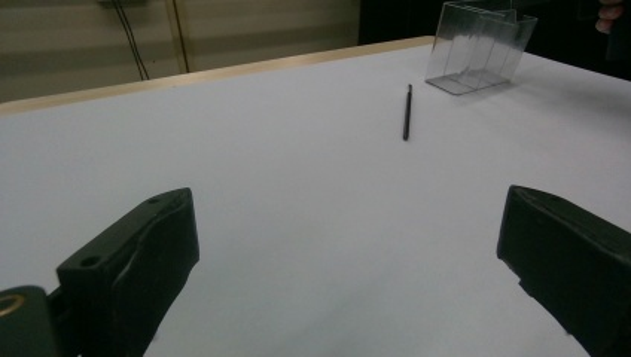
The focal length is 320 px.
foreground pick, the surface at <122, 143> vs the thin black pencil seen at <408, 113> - the surface at <122, 143>
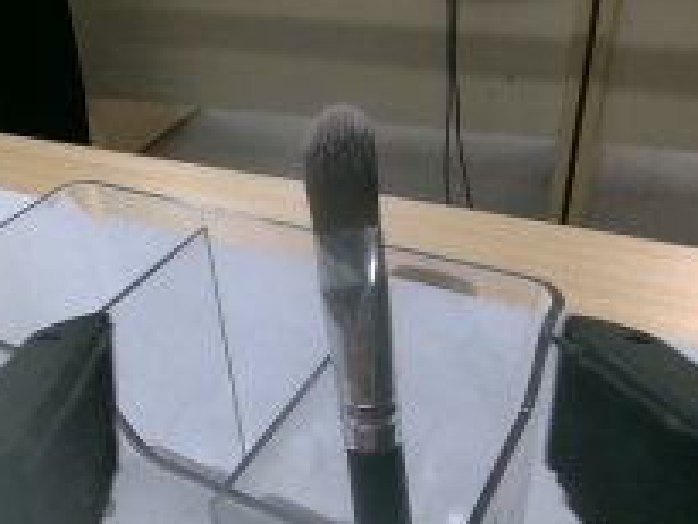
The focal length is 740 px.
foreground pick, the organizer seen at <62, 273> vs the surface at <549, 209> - the organizer seen at <62, 273>
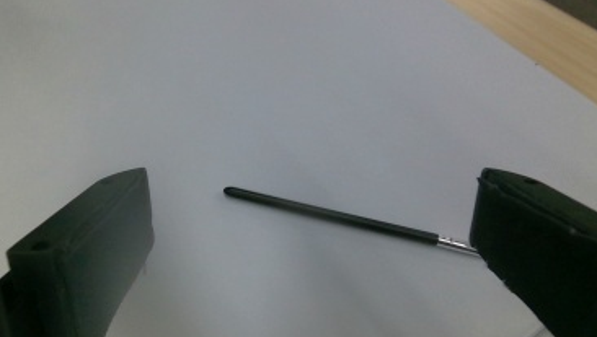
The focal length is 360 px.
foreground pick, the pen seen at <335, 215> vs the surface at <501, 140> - the pen seen at <335, 215>
